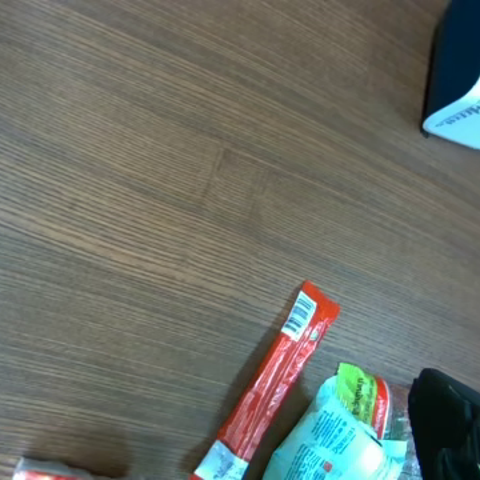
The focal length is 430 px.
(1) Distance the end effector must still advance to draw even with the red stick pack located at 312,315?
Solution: About 18.2cm, forward only.
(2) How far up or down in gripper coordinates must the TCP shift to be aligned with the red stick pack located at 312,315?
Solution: It's 11.0cm down.
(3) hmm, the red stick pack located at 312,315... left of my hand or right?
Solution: Hmm, right.
